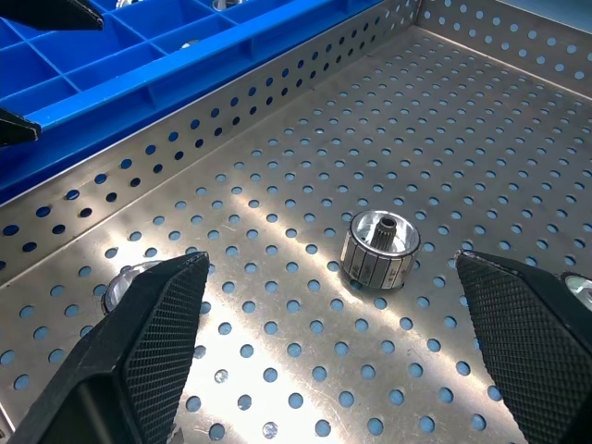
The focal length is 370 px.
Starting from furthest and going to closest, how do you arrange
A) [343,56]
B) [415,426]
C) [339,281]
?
[343,56] → [339,281] → [415,426]

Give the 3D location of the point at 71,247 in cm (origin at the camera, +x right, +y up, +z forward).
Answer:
(-13.1, -1.6, 22.0)

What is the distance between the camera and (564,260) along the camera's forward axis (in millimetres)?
228

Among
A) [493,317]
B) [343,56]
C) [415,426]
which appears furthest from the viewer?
[343,56]

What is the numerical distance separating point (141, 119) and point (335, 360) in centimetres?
18.9

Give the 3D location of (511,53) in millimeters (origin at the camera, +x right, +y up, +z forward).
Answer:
(218, 164, 355)

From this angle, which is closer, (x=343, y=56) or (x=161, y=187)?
(x=161, y=187)

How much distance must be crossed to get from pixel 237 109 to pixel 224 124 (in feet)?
0.05

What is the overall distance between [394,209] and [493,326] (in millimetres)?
170

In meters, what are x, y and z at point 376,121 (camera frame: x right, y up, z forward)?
(0.072, 0.082, 0.304)

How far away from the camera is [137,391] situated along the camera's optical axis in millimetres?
61

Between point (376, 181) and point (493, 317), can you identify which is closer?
point (493, 317)

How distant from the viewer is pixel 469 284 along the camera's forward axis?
0.315ft

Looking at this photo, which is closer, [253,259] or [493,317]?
[493,317]

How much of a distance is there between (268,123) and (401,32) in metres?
0.21

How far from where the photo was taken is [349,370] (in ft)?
0.60

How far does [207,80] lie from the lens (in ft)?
0.87

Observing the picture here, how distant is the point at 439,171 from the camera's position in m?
0.27

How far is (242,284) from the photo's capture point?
0.21 metres

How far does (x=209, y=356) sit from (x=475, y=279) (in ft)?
0.45

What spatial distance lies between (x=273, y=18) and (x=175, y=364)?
27.4 centimetres

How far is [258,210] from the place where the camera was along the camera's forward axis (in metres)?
0.24

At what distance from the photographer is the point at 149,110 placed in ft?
0.78
